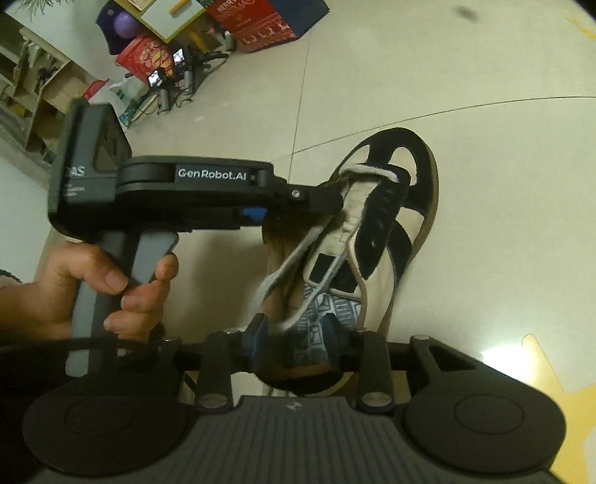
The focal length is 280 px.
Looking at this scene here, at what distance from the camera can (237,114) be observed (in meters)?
0.520

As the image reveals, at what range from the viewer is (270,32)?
1.809ft

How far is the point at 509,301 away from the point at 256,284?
0.846 feet

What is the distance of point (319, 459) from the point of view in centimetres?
4.0

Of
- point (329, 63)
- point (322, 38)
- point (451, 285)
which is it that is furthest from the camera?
point (322, 38)

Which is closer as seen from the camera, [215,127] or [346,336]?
[346,336]

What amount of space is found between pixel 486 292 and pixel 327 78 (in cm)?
41.0

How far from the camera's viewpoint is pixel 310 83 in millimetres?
423

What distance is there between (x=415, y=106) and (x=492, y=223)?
181 mm

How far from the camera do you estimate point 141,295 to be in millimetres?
153

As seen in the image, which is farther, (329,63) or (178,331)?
(329,63)

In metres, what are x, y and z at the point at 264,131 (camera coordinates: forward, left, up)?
(0.433, 0.051, 0.202)

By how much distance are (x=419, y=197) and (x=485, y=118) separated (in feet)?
0.515

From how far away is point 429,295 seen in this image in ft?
0.682

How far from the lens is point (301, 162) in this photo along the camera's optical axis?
1.151ft

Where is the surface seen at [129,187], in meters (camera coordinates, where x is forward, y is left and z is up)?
(0.113, 0.079, 0.031)

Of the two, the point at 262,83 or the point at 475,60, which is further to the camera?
the point at 262,83

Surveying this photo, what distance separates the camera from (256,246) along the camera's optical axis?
33.5 cm

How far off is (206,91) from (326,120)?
1.912ft

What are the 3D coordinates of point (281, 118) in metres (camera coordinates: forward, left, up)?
(0.424, 0.023, 0.222)

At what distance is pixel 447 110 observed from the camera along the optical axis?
0.259 meters

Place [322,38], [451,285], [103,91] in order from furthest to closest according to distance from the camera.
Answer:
[103,91] → [322,38] → [451,285]

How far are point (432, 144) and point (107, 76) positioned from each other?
183.7 cm
